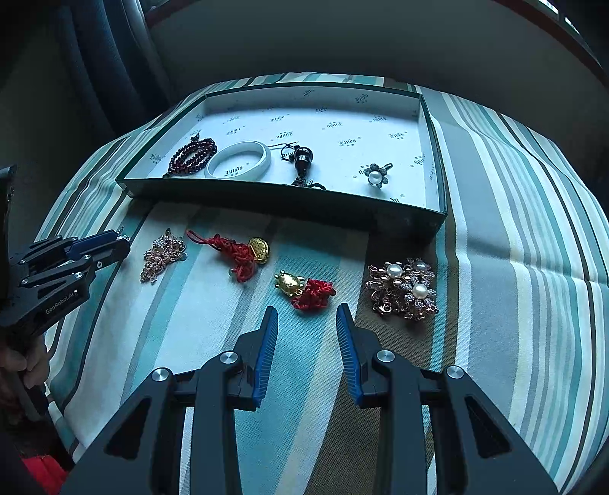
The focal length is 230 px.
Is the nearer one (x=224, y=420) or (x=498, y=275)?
(x=224, y=420)

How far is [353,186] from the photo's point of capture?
0.603 feet

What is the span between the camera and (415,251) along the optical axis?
0.149 metres

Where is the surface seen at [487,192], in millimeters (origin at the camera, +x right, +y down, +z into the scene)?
(177, -62, 171)

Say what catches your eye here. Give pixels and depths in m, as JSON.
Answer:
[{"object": "pearl cluster brooch", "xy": [405, 288], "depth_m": 0.123}, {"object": "small pearl flower", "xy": [375, 175], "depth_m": 0.170}]

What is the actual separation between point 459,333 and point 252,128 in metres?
0.297

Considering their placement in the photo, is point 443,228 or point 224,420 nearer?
point 224,420

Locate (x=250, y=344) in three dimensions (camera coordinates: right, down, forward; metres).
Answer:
(-0.023, 0.036, 0.089)

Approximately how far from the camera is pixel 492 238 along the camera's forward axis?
14.5 centimetres

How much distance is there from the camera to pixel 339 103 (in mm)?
259

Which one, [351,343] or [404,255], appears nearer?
[351,343]

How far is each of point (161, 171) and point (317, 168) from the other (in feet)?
0.649

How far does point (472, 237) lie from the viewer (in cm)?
14.7

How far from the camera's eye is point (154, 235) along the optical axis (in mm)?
186

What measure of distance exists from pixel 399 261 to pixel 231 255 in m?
0.115

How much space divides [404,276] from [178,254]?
16.7cm

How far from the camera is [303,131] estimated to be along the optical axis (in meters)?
0.236

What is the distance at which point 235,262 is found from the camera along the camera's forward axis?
15.8cm
